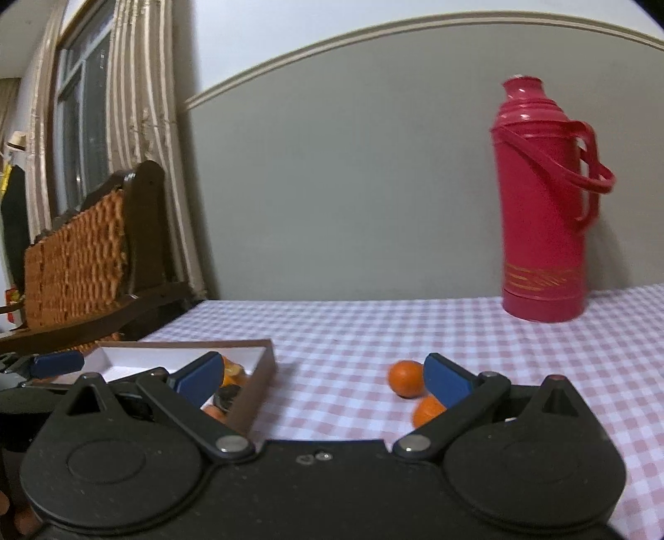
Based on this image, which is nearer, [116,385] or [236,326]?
[116,385]

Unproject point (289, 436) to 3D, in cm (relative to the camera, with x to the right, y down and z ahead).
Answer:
(-3.2, 14.3, 26.0)

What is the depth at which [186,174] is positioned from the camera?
0.754 m

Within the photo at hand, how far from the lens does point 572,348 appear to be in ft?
0.940

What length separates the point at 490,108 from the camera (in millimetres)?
435

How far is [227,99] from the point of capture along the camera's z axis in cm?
64.3

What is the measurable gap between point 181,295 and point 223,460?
0.752 metres

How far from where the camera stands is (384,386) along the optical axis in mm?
319

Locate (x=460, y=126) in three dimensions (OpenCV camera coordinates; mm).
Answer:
(246, -280, 469)

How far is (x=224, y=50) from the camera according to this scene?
0.628 m

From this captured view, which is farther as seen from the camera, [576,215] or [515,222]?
[515,222]

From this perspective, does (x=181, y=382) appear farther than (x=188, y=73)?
No

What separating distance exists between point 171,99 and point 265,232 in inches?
18.58

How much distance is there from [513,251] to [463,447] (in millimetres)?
436

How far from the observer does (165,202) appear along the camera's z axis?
72.2 cm

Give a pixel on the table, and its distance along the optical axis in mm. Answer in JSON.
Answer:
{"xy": [415, 324], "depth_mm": 457}

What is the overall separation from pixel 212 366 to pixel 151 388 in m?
0.040

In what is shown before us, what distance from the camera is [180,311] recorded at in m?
0.739
